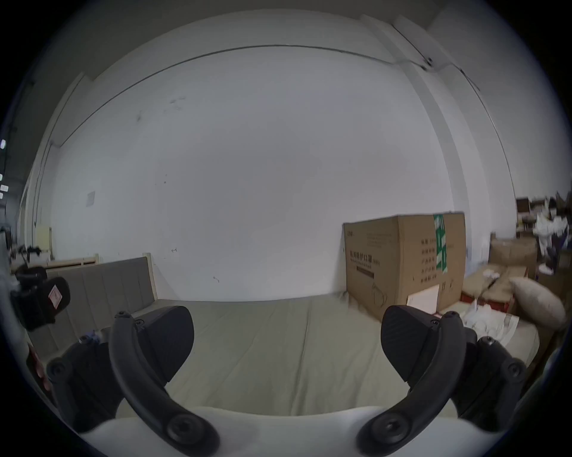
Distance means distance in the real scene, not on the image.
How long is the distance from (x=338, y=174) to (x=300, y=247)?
0.611 m

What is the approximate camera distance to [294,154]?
1182 mm

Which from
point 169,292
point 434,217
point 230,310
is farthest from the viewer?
point 169,292

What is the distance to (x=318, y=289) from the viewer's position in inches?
45.50

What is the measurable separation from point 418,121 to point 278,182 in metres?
1.729

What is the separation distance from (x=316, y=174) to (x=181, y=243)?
44.42 inches

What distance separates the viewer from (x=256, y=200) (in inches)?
45.58

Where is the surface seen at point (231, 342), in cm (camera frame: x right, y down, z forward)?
(-23.6, 49.0, 59.9)

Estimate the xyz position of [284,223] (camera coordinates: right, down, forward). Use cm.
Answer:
(-0.9, -3.4, 116.3)

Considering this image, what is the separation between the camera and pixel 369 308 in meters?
0.796

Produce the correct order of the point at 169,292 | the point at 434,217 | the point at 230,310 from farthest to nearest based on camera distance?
the point at 169,292 > the point at 230,310 > the point at 434,217

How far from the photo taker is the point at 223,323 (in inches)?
30.46

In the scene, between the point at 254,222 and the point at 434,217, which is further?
the point at 254,222

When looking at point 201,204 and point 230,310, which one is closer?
point 230,310

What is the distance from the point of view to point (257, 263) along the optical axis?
3.747ft

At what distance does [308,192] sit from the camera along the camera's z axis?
117.8cm

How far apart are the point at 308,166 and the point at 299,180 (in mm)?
125

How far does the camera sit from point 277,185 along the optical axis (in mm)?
1169

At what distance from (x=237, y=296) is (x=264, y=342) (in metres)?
0.580

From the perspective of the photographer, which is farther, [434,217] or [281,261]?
[281,261]

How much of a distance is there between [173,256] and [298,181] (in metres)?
1.106

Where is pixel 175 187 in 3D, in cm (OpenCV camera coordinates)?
(-87.5, -32.8, 112.4)

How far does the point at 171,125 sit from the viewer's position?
1.136 m
